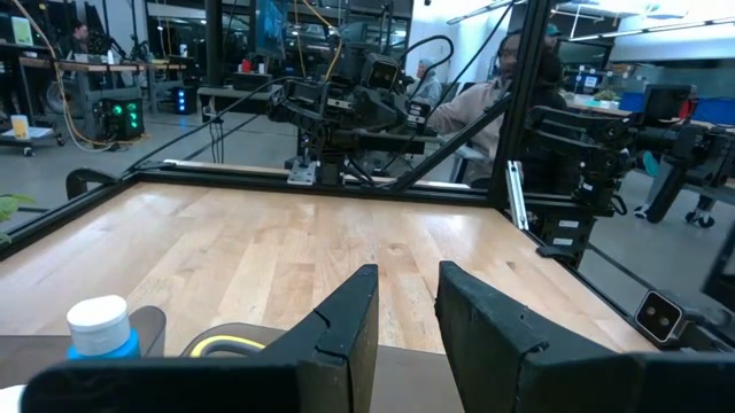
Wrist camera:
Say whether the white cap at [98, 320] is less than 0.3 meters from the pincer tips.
Yes
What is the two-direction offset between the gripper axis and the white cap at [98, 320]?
Left 0.155 meters / down 0.066 meters
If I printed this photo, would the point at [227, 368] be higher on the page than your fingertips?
No
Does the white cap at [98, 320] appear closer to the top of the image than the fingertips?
No
